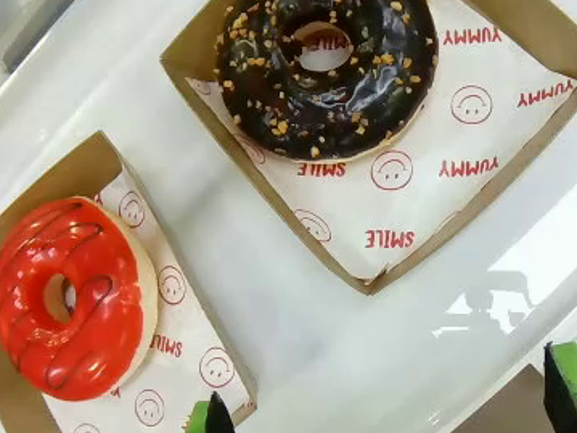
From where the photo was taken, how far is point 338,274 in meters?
0.239

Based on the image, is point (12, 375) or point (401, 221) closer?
point (401, 221)

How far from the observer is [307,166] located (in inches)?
10.01

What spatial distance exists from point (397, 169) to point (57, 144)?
18.3 cm

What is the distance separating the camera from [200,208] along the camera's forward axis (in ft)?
0.884

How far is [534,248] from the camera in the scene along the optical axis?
224 mm

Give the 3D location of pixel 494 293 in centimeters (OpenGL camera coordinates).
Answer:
(8.4, -3.2, -22.7)

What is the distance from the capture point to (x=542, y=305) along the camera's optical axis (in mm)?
218

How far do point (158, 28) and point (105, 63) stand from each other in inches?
1.38

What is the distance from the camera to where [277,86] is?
23.0 cm

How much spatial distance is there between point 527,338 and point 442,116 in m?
0.100

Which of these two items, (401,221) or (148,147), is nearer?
(401,221)

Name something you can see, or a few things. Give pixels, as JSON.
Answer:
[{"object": "glossy red glazed ring donut", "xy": [66, 298]}]

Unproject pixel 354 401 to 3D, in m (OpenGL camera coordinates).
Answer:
(0.027, -0.079, -0.239)

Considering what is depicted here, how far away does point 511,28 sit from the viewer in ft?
0.758

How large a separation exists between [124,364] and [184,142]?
4.24 inches

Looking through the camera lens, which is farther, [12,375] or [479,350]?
[12,375]

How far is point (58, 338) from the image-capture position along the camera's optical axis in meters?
0.248
